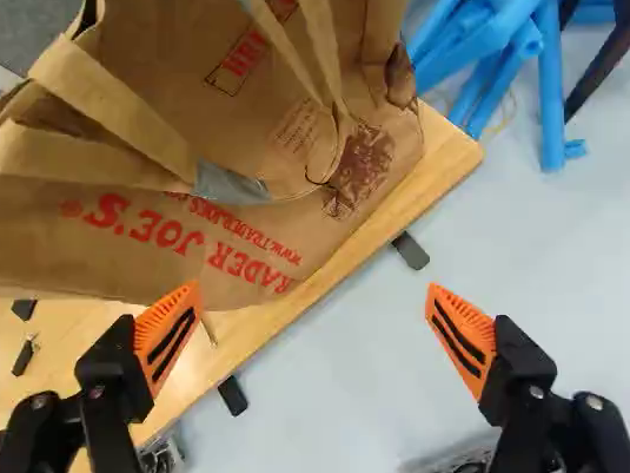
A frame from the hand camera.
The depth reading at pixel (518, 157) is 0.986 m.
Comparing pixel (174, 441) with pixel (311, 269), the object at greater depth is pixel (174, 441).
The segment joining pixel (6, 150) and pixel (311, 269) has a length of 0.285 m.
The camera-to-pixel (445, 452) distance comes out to 0.876 m.
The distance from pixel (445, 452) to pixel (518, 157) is 1.003 m.
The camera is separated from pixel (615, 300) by 0.823 m.
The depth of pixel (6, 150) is 0.103 m.
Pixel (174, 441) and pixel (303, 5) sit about 1.490 m from each other.
